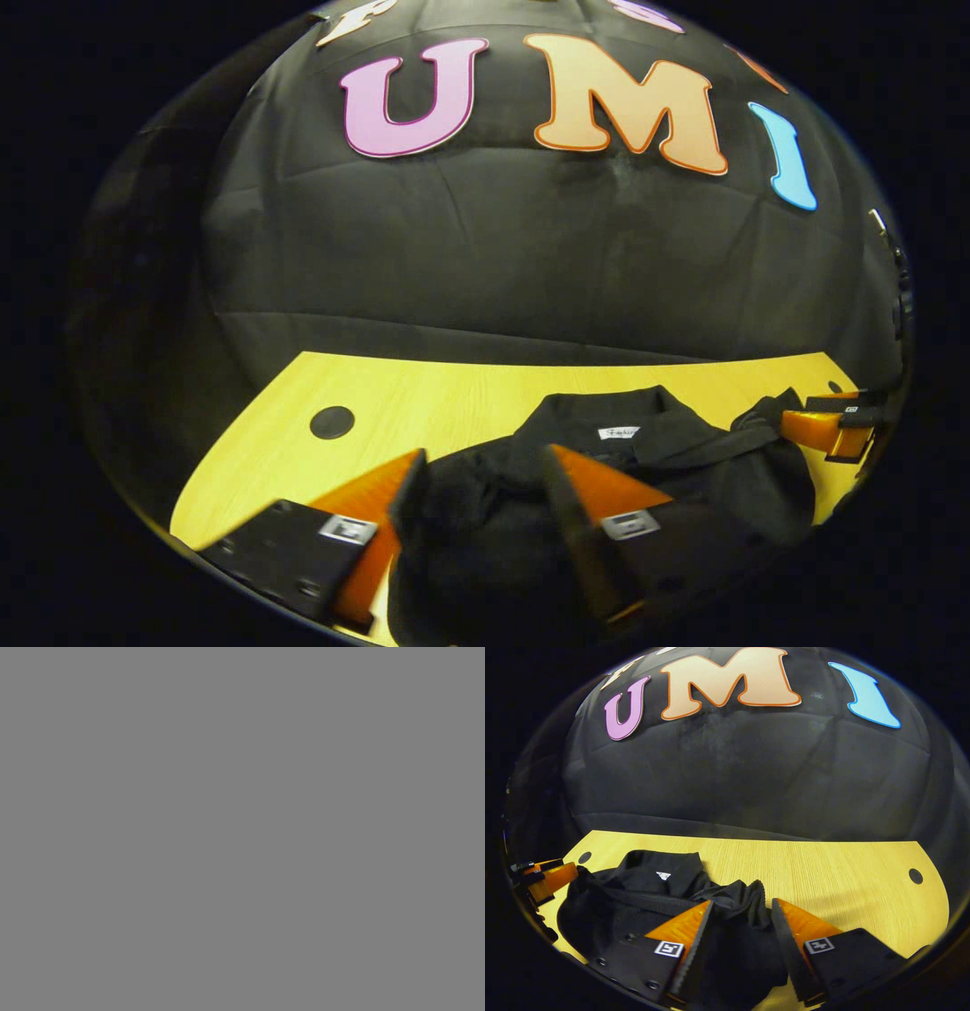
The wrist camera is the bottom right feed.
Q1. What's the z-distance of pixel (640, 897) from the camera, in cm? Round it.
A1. Roughly 19 cm from the viewpoint.

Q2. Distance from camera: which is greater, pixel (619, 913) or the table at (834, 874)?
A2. Looks like the table at (834, 874).

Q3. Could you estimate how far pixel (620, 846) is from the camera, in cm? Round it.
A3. Depth: 35 cm.

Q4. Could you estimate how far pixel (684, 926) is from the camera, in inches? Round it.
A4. 4 in, roughly.

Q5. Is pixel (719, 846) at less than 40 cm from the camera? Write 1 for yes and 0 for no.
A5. 1

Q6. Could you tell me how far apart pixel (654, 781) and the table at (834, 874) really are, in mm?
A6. It's about 527 mm.

